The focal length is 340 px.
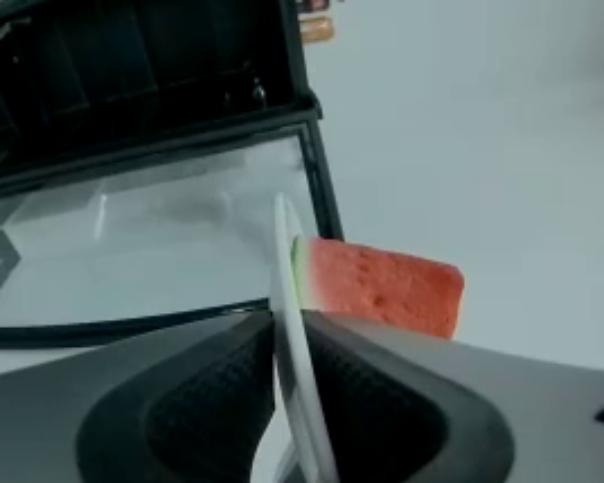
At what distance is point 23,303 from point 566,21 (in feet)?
6.535

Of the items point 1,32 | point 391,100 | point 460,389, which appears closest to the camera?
point 460,389

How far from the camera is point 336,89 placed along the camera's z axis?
2.974ft

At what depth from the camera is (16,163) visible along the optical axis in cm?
65.0

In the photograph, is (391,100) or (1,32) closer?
(1,32)

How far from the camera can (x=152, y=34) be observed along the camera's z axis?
73.8cm

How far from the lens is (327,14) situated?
76.1 centimetres

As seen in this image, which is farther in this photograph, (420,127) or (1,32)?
(420,127)

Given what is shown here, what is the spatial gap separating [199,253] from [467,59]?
1000 mm

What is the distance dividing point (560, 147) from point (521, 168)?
0.602ft

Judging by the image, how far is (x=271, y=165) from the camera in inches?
27.01

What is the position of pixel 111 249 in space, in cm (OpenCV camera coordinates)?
(-54.5, 4.5, 92.5)

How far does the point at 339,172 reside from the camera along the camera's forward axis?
3.261 ft

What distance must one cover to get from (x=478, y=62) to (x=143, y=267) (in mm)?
1191

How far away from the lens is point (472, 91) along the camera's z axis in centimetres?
99.5

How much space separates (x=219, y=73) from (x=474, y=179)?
780 mm

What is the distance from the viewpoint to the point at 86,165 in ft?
2.037

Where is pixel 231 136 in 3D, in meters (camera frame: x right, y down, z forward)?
(-0.138, -0.198, 0.622)

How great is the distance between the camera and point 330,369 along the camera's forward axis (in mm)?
103

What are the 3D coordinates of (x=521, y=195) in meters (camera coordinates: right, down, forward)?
(0.594, -0.096, 0.838)

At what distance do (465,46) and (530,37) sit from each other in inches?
11.49

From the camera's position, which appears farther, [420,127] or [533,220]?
[420,127]

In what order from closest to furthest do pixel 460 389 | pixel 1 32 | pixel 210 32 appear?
pixel 460 389 < pixel 1 32 < pixel 210 32
